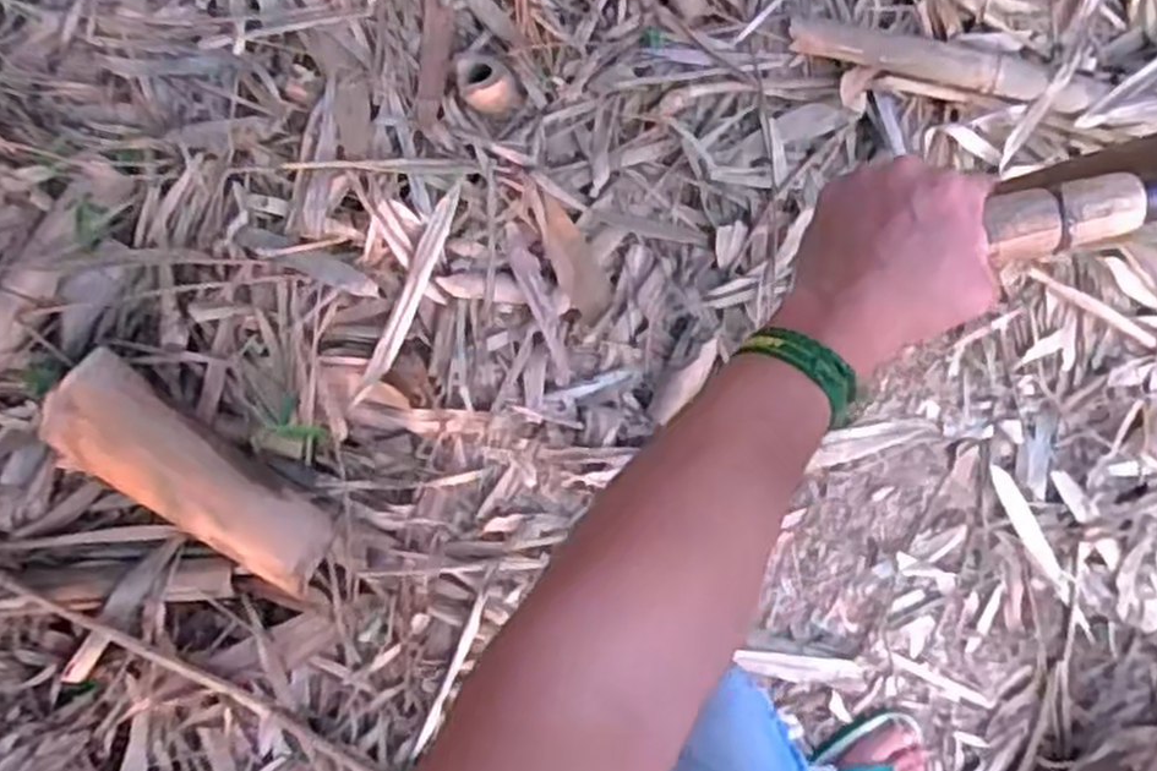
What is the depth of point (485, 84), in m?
1.266
